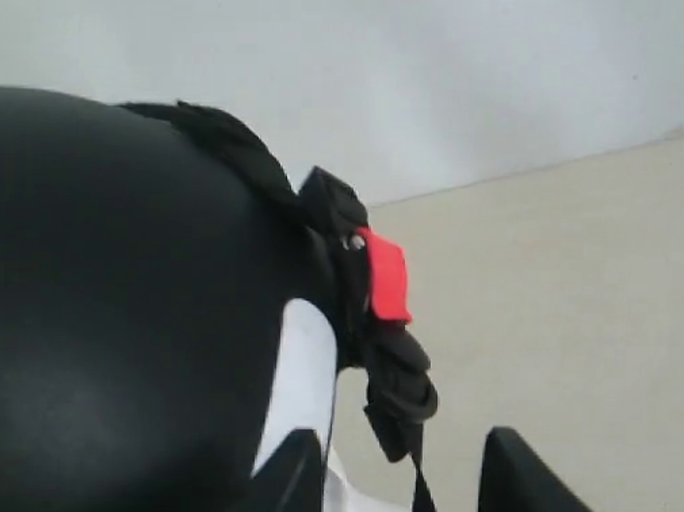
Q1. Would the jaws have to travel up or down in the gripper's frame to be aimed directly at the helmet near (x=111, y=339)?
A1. up

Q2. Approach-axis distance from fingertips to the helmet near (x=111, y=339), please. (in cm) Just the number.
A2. 0.7

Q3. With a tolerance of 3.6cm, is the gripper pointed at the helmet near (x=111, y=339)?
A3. no

